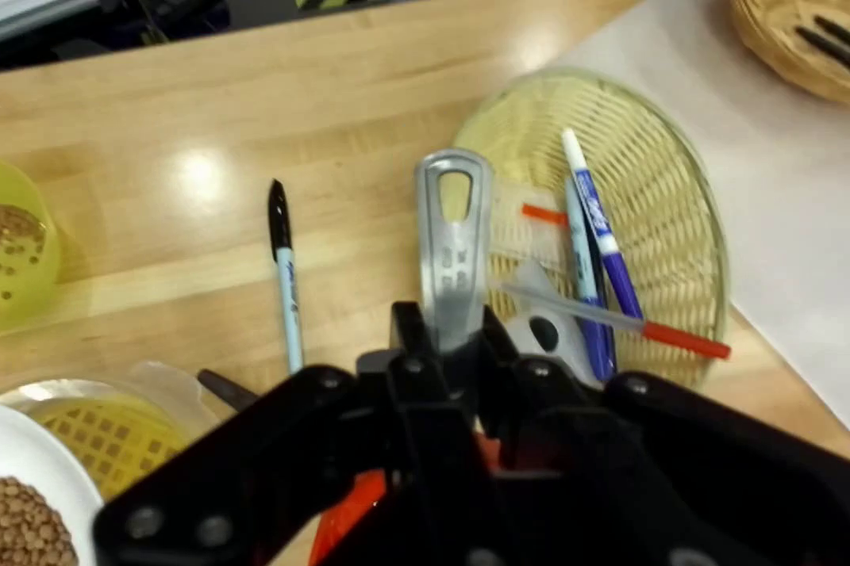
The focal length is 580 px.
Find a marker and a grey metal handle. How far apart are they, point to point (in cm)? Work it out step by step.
Marker: at (286, 278), depth ≈ 37.5 cm
Grey metal handle: at (455, 254), depth ≈ 14.9 cm
Gap across the image ≈ 6.5 cm
Depth gap = 37.5 − 14.9 = 22.6 cm
Straight-line distance = √(gap across the image² + depth gap²) = √(6.5² + 22.6²) = 23.5 cm
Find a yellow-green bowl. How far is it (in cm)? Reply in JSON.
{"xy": [13, 273], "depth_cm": 37.9}
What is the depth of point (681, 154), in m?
0.353
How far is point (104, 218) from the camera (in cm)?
39.3
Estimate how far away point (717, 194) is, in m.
0.410
